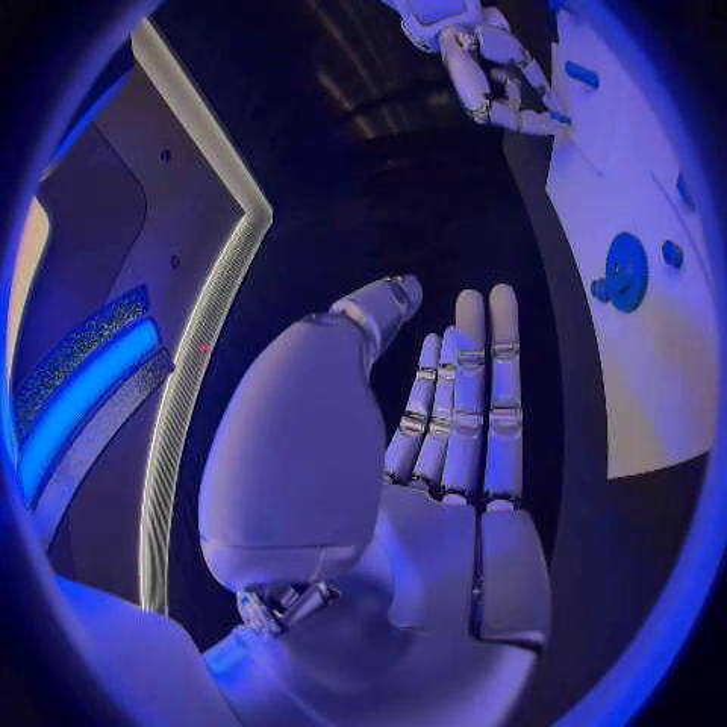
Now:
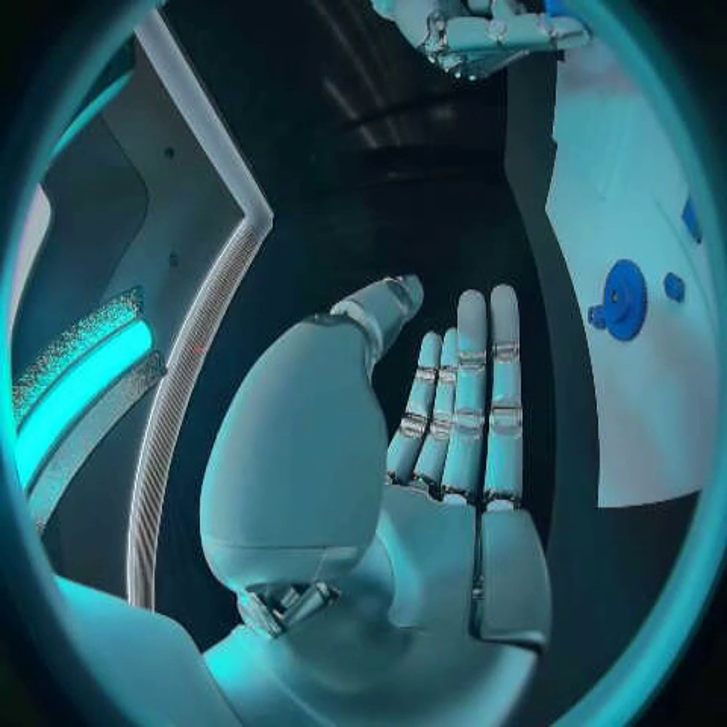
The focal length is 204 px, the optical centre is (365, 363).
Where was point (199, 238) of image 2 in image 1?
[199, 239]
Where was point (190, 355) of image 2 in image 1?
[196, 352]
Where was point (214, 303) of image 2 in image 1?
[216, 303]
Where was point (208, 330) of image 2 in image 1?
[212, 328]
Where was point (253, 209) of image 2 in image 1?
[253, 207]
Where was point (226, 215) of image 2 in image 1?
[225, 214]
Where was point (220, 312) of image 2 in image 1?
[223, 311]
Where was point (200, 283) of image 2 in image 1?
[202, 284]
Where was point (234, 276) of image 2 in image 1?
[235, 274]
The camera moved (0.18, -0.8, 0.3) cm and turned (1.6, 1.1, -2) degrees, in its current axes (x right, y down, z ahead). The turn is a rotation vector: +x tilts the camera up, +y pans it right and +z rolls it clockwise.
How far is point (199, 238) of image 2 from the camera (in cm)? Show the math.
In image 1: (199, 239)
Lens distortion: too large to triangulate
Estimated depth ≈ 106.8 cm
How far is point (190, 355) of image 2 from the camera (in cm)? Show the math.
In image 1: (196, 352)
Lens distortion: too large to triangulate
Estimated depth ≈ 107.6 cm
